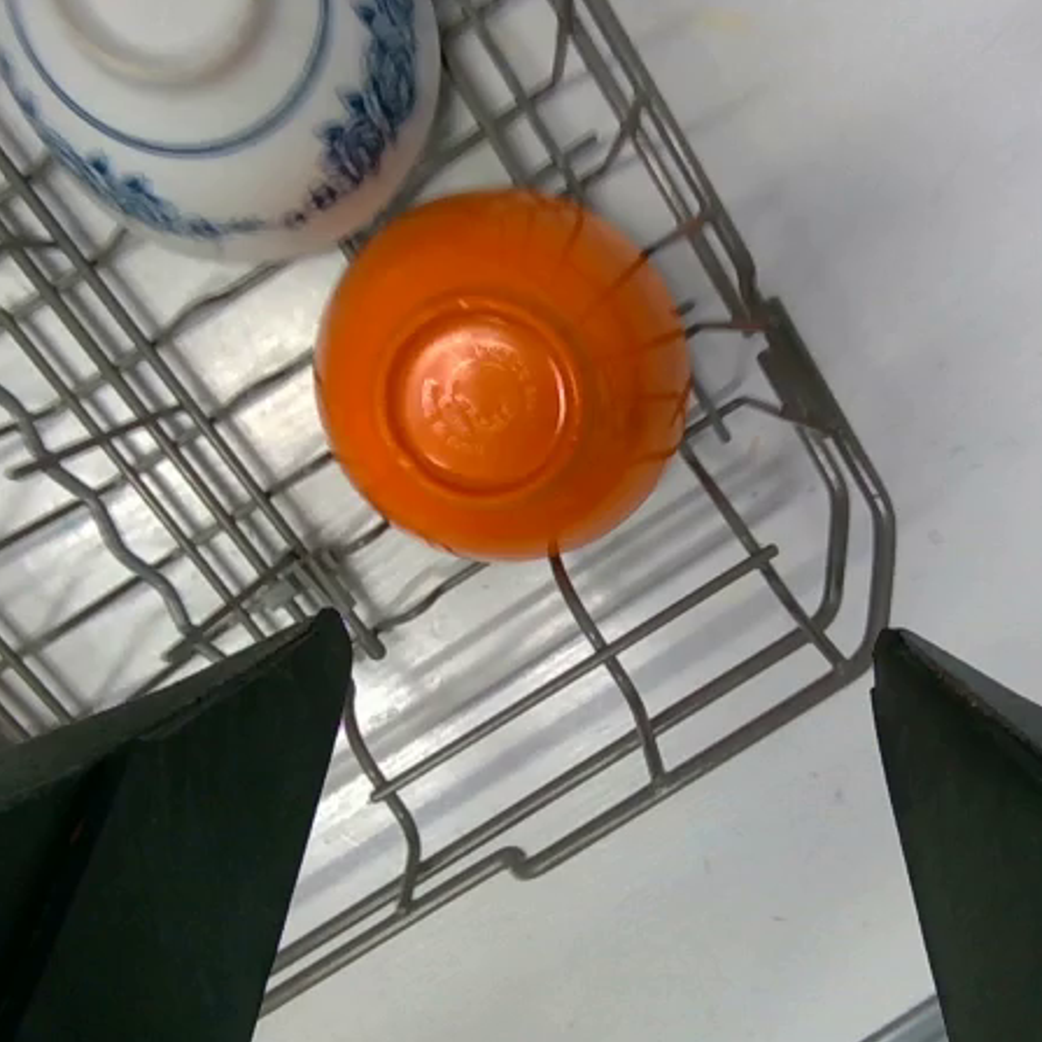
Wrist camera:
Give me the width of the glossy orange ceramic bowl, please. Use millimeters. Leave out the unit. 108
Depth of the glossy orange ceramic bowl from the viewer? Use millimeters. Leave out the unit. 238
